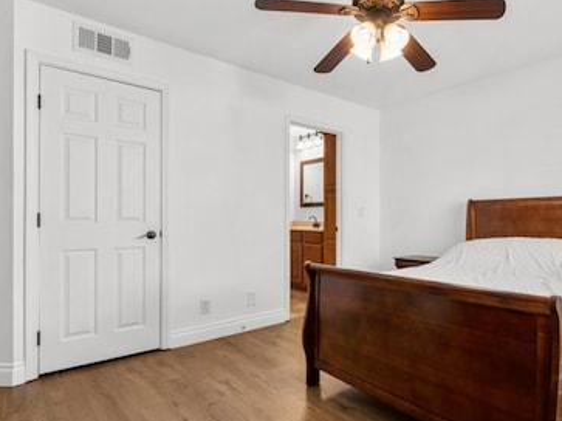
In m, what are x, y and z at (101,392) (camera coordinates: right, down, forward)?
(-1.01, 1.08, 2.63)

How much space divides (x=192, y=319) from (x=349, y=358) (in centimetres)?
168

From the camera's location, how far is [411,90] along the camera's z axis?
402 cm

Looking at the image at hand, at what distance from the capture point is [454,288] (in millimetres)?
1544

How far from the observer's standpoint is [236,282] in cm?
370

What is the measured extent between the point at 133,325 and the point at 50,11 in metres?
2.19

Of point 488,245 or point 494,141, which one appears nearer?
point 488,245

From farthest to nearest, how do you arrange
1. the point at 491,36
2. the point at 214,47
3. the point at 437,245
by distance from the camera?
1. the point at 437,245
2. the point at 214,47
3. the point at 491,36

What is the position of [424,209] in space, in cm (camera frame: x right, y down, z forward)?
(159, -1, 413)

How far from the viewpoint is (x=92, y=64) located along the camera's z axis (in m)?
3.13

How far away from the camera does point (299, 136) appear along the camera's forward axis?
6.35 metres

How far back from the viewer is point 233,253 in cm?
369

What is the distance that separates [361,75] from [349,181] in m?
1.22

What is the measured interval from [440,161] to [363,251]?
4.51 feet

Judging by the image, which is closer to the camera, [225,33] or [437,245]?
[225,33]

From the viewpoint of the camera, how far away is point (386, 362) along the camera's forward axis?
75.2 inches

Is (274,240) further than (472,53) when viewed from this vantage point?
Yes

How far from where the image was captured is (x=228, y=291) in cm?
365

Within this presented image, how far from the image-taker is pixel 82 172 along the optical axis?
3106 mm

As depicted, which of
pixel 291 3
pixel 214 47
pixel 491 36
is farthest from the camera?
pixel 214 47

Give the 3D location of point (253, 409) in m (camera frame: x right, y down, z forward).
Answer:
(-0.12, 1.08, 2.23)

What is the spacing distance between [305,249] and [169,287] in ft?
8.12

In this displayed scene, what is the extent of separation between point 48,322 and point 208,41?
88.6 inches
